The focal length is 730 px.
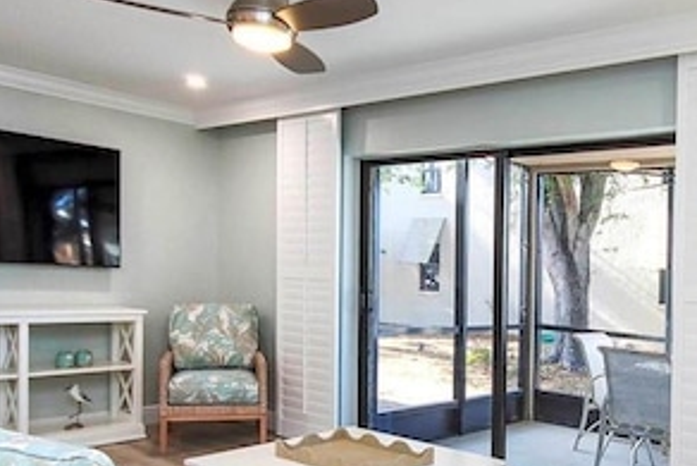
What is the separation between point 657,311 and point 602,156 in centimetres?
109

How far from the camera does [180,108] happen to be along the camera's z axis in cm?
603

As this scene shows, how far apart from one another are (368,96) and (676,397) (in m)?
2.61

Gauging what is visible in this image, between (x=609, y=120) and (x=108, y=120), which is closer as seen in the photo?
(x=609, y=120)

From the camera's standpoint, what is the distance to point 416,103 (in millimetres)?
4677

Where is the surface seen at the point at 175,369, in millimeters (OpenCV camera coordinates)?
(-1167, 963, 5283)

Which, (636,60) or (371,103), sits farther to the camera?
(371,103)

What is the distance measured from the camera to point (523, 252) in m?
5.17

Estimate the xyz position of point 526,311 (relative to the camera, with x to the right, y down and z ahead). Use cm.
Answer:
(131, 57, 523)

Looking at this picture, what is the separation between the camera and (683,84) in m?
3.31

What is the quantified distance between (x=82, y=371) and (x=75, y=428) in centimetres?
40

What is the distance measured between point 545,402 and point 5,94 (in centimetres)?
416

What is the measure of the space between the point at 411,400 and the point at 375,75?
2144 mm

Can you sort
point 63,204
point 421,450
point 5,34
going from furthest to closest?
point 63,204 → point 5,34 → point 421,450

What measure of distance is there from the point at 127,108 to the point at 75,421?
88.1 inches

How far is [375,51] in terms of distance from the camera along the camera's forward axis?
4.24 meters

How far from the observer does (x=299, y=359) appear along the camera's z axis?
5204mm

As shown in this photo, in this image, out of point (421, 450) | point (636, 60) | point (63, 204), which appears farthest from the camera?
point (63, 204)

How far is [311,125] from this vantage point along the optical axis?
525 cm

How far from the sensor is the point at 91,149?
551 centimetres

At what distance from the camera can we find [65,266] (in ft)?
17.7

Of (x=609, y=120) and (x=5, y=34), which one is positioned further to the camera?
(x=5, y=34)

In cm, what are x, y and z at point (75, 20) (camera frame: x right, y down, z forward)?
(-129, -100, 409)
